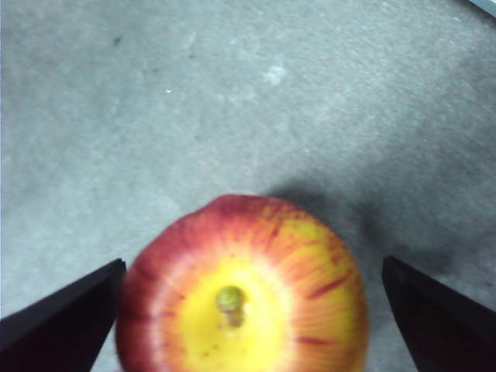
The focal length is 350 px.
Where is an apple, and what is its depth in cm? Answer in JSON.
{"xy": [246, 287], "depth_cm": 8.6}
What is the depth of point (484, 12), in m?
0.145
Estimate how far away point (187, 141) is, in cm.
16.0
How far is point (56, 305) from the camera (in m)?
0.089
